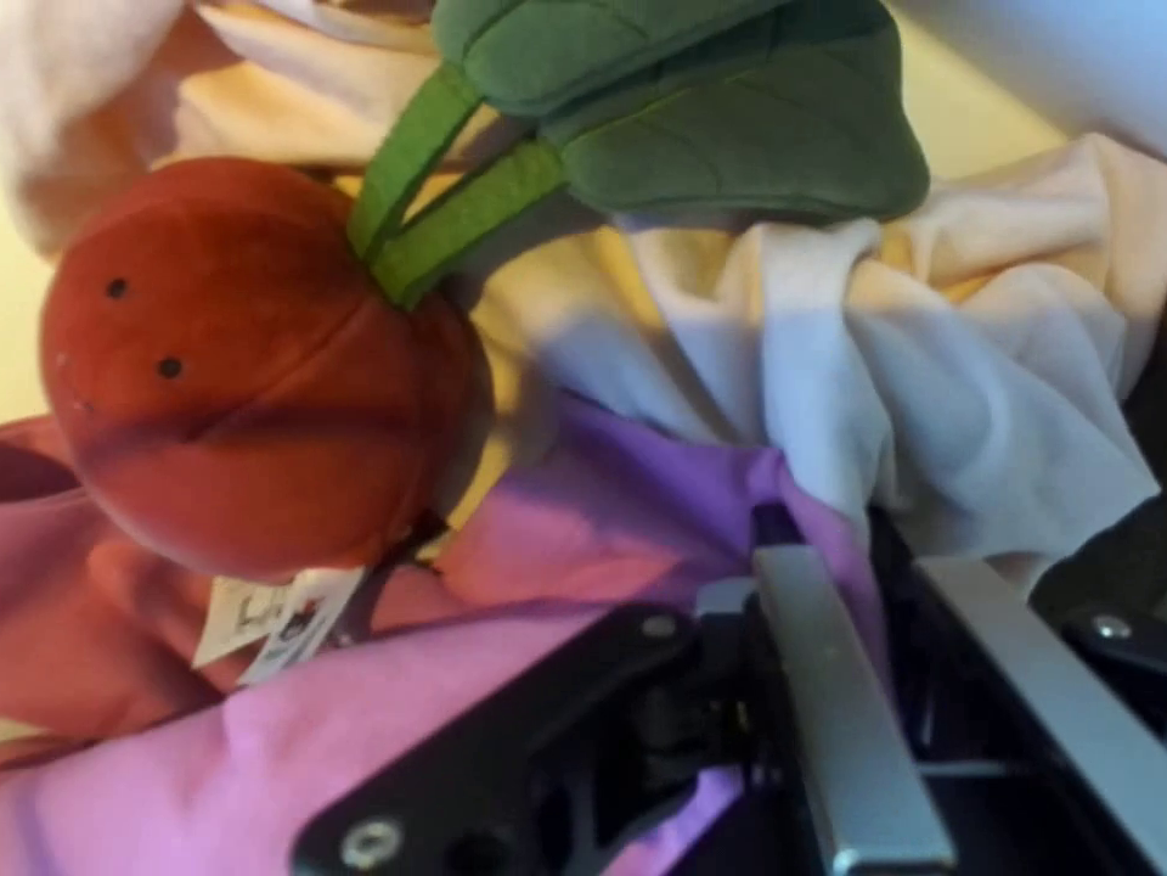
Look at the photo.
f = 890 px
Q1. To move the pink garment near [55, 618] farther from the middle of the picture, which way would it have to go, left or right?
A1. left

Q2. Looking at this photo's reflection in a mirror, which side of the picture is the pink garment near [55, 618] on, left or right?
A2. right

